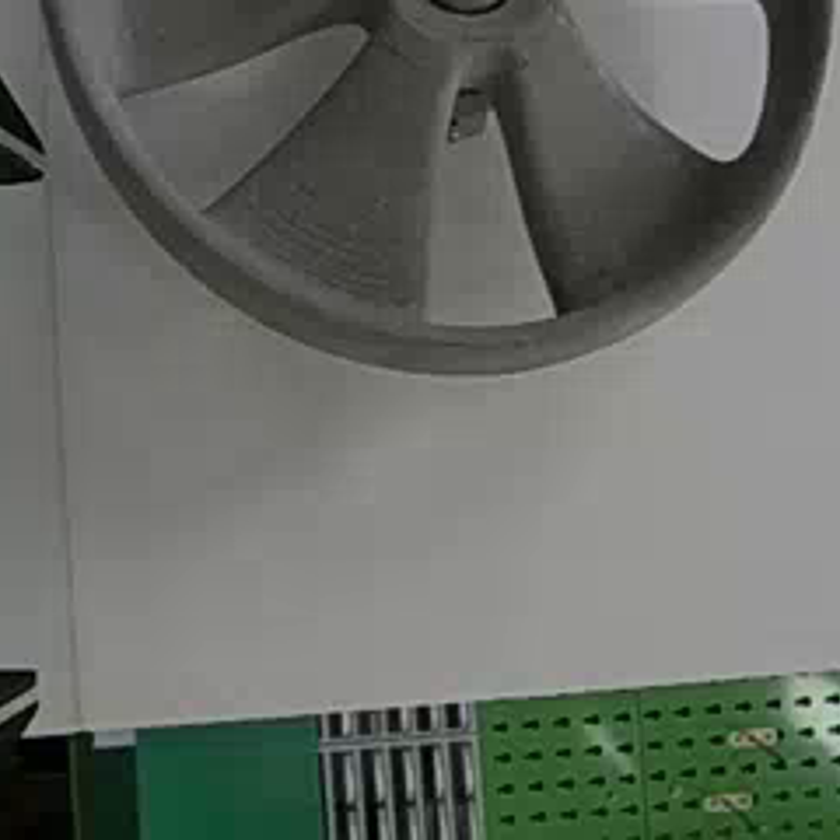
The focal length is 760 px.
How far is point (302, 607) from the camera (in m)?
0.36
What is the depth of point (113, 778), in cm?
36.1
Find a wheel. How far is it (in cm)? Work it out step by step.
Position in the image: (642, 211)
Edges: (117, 187), (782, 187)
Span in pixels = 782 - 117 = 665 px
Physical span ≈ 23.2 cm
Depth = focal length × physical span / span in pixels = 760 × 23.2 / 665 = 26.5 cm
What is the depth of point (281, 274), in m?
0.25
